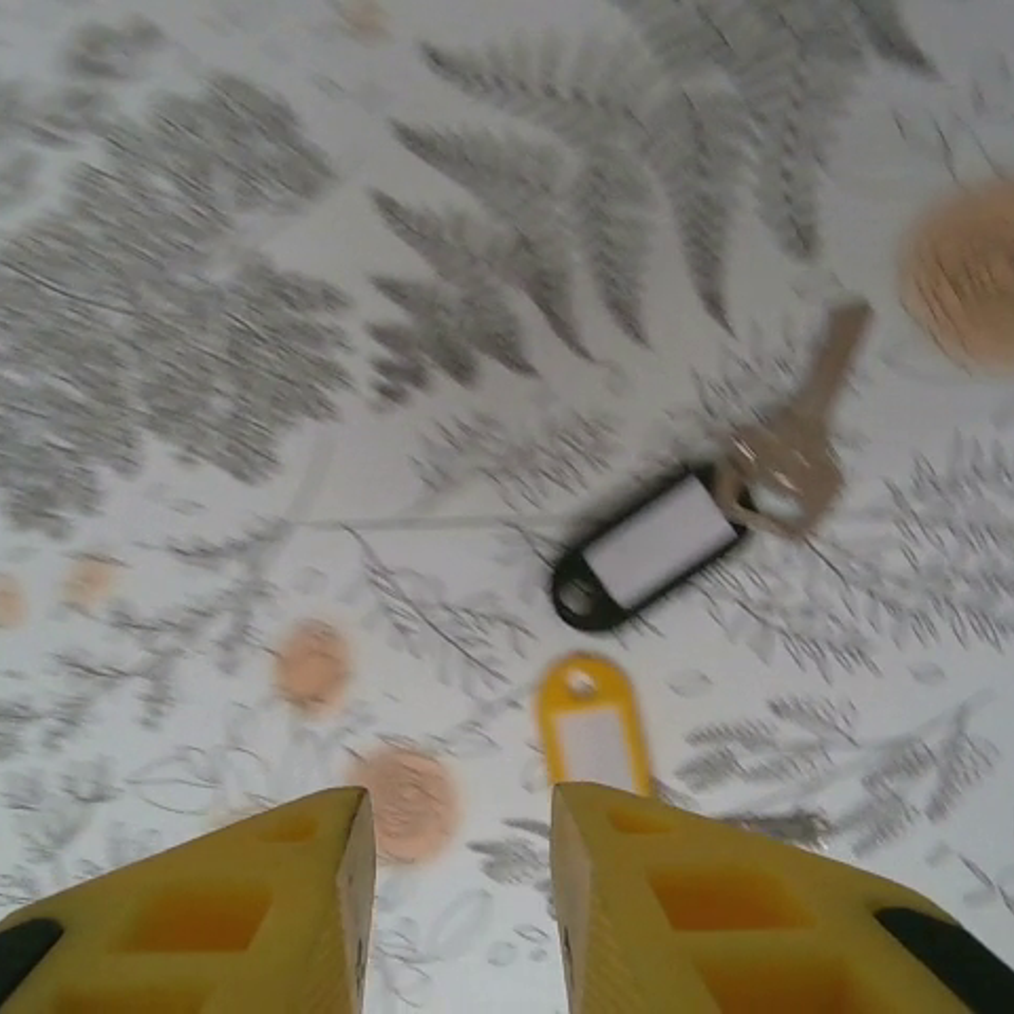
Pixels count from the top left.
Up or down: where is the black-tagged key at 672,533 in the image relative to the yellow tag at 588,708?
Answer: Up.
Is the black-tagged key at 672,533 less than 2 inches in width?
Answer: Yes.
